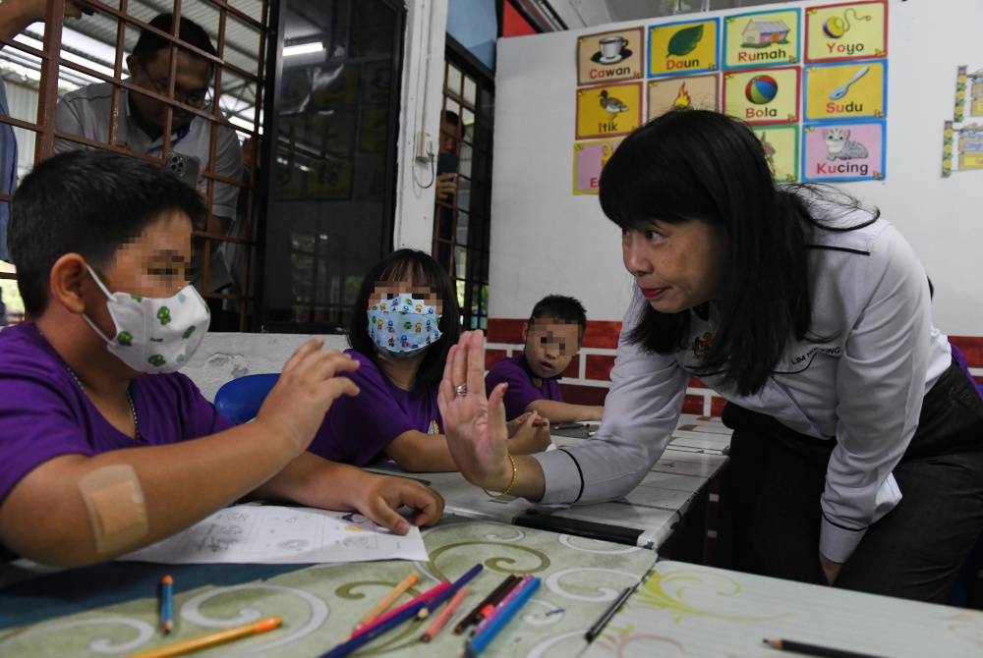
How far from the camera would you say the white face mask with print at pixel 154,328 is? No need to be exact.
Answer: 791 millimetres
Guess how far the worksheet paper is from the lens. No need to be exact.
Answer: 786 millimetres
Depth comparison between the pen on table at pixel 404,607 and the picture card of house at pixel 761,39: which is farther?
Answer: the picture card of house
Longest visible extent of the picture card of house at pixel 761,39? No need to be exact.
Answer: 230 millimetres
